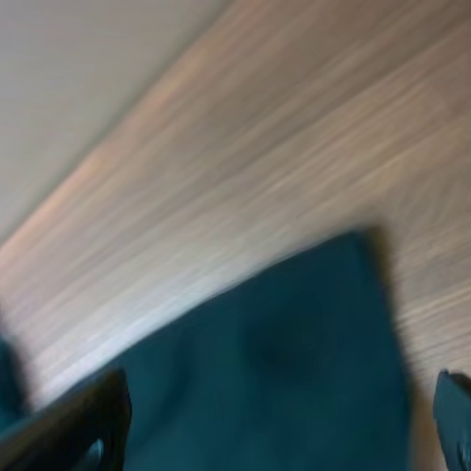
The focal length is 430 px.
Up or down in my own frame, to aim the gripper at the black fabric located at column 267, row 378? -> down
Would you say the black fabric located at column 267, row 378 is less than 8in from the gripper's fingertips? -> yes
